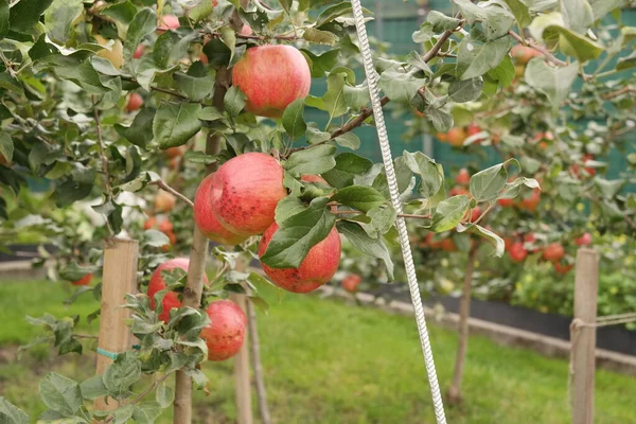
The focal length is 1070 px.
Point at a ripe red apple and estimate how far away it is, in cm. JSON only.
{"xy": [308, 266], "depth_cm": 106.2}
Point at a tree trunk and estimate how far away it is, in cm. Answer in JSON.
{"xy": [463, 327], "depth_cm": 246.4}
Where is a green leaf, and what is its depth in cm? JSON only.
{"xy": [299, 235], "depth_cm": 98.9}
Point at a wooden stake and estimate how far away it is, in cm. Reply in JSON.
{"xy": [113, 300], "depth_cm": 125.6}
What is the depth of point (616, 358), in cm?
291.9
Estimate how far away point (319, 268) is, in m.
1.07
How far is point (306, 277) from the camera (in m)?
1.07
